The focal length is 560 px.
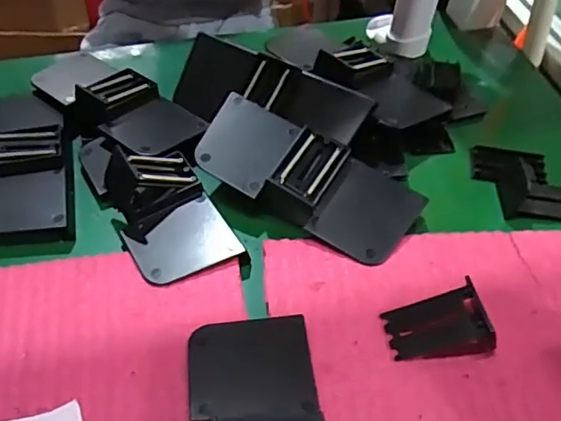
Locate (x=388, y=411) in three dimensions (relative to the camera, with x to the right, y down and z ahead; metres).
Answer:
(0.060, 0.115, 0.323)

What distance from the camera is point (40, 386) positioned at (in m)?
0.314

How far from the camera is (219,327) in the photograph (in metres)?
0.326

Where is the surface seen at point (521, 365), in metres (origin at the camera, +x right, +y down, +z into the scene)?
(0.144, 0.095, 0.356)

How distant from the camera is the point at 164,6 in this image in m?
0.835

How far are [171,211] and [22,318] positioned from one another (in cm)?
12.8

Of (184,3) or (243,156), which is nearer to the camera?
(243,156)

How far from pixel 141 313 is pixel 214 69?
0.227 m

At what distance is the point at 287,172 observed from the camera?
40.7 cm

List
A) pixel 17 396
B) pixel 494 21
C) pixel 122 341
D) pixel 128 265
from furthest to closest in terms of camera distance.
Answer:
pixel 494 21
pixel 128 265
pixel 122 341
pixel 17 396

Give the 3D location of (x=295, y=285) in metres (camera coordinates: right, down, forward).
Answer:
(0.009, 0.050, 0.378)

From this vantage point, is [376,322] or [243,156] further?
[243,156]

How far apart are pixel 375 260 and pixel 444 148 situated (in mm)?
142

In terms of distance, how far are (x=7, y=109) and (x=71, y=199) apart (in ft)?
0.357

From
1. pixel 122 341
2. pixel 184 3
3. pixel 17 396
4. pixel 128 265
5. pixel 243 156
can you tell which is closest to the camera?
pixel 17 396

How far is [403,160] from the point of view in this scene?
469mm

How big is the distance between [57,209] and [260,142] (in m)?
0.157

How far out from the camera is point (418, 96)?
1.639ft

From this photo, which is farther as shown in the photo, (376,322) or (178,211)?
(178,211)

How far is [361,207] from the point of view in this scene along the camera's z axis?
0.415 m

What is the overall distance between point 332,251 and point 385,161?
0.105 meters

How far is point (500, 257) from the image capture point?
406 mm

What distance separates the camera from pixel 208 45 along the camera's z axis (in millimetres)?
489
